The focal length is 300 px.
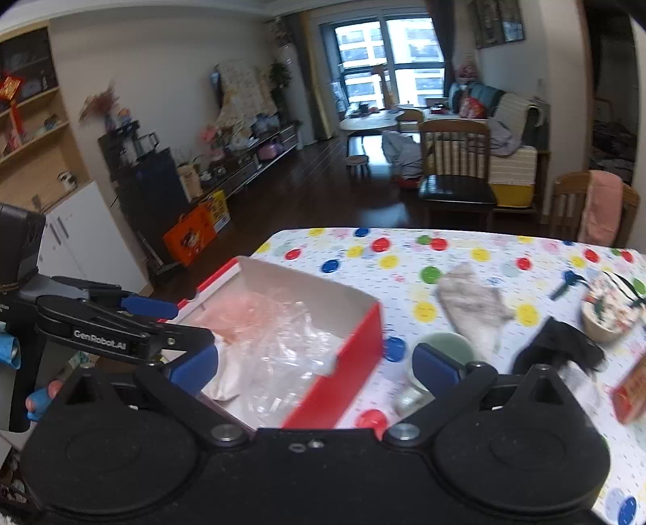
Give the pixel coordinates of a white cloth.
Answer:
(224, 383)

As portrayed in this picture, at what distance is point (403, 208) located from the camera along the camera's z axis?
228.7cm

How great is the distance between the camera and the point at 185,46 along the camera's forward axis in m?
2.277

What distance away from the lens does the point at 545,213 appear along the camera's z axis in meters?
1.657

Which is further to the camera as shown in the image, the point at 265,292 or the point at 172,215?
the point at 172,215

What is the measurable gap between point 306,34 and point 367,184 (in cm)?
295.0

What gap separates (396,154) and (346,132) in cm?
96.4

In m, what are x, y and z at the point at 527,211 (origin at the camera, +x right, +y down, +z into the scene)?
(1.429, -0.451, 1.653)

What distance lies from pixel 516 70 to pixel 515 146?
1.097m

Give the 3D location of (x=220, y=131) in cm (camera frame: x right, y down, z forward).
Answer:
(-107.8, -162.7, 296.7)

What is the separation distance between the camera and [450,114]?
3094 millimetres

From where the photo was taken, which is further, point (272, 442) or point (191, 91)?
point (191, 91)

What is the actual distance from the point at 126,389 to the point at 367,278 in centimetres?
51.8

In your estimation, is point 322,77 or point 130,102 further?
point 322,77

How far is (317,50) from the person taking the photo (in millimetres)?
3745

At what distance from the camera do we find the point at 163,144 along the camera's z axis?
2357 millimetres

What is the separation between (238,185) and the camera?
3.006m

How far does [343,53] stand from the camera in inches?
149.85
